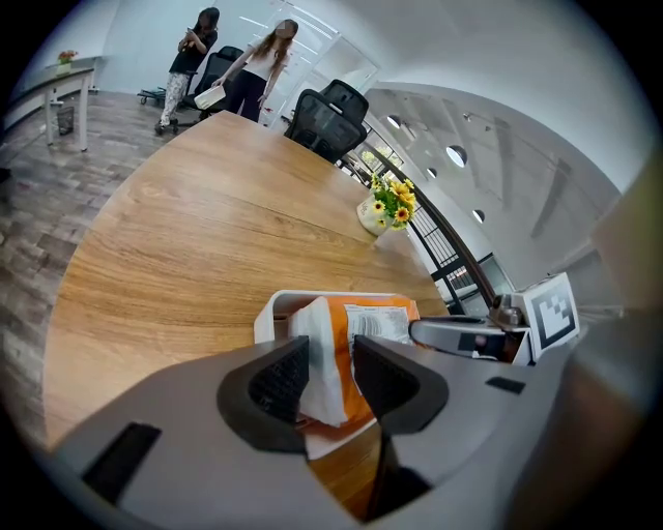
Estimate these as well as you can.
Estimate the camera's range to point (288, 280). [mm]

201

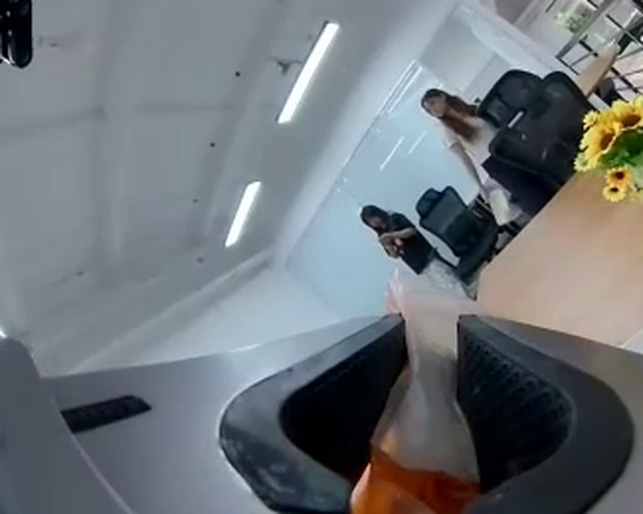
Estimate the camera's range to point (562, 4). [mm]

2820

